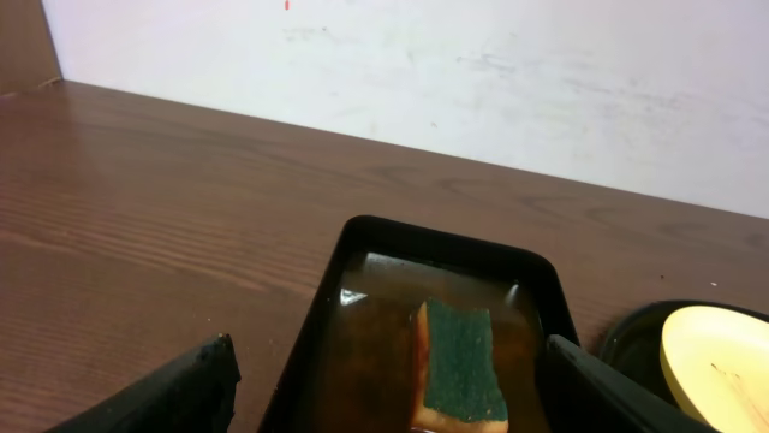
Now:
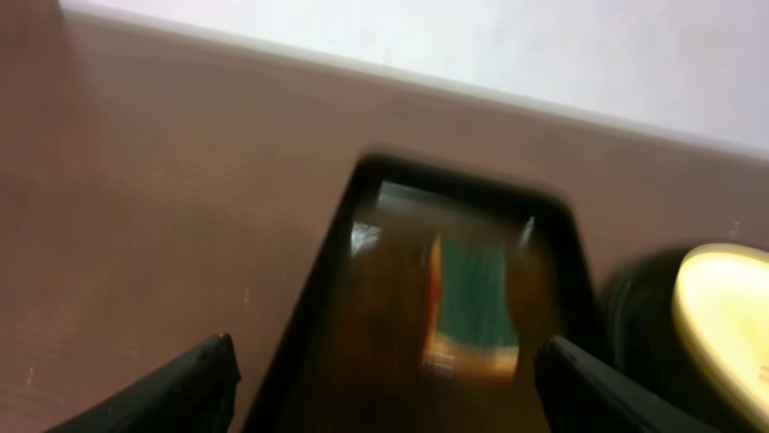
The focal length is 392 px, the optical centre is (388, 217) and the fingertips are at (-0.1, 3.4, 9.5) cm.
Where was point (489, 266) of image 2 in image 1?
[476, 326]
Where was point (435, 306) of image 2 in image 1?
[423, 368]
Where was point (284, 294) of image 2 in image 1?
[271, 360]
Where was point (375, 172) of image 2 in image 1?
[362, 233]
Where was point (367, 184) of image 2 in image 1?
[354, 248]
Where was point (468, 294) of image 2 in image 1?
[456, 356]
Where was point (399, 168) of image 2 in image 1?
[385, 228]
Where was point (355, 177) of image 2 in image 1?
[342, 239]
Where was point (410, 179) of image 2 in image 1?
[396, 241]
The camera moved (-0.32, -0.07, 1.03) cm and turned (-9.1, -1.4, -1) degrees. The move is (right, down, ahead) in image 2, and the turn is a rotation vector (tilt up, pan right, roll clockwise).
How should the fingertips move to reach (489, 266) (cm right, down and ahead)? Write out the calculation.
Same point in image 1: (476, 326)
Lens distortion: small
Without the rotation = (476, 326) rotated by (9.1, 1.4, 1) degrees = (482, 263)
Parallax in x = 482 - 489 = -7 px, too small to triangulate
Depth by eye ≈ 30.2 cm
Right of the camera = (x - centre x) × depth / focal length = (489 - 388) × 30.2 / 392 = 7.8 cm
Down from the camera = (y - centre y) × depth / focal length = (266 - 217) × 30.2 / 392 = 3.8 cm
Offset = (right, down, depth) - fingertips = (7.8, 3.8, 30.2) - (-0.1, 3.4, 9.5) = (7.9, 0.4, 20.7) cm
If I closed now, would that point be between the fingertips? no
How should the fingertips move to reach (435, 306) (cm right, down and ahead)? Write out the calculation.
Same point in image 1: (423, 368)
Lens distortion: small
Without the rotation = (423, 368) rotated by (9.1, 1.4, 1) degrees = (429, 301)
Parallax in x = 429 - 435 = -6 px, too small to triangulate
Depth by eye ≈ 26.9 cm
Right of the camera = (x - centre x) × depth / focal length = (435 - 388) × 26.9 / 392 = 3.2 cm
Down from the camera = (y - centre y) × depth / focal length = (306 - 217) × 26.9 / 392 = 6.1 cm
Offset = (right, down, depth) - fingertips = (3.2, 6.1, 26.9) - (-0.1, 3.4, 9.5) = (3.3, 2.7, 17.4) cm
If I closed now, would that point be between the fingertips? no
